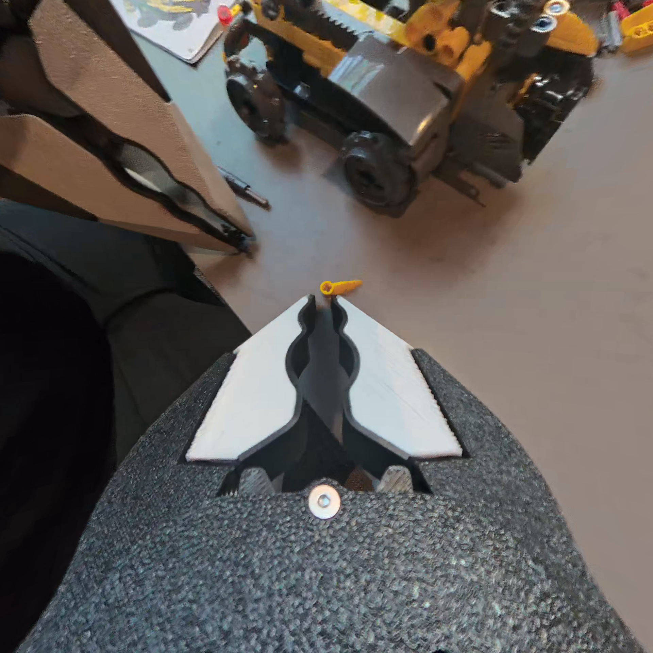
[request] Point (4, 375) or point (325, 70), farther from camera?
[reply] Point (4, 375).
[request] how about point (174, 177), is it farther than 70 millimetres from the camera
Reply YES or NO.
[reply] YES.
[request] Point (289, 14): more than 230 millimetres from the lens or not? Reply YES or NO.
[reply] NO.
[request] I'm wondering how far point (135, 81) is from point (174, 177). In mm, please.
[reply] About 34 millimetres.
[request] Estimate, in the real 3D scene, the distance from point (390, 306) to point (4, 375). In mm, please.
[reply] About 260 millimetres.
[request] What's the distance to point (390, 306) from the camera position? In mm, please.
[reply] About 151 millimetres.
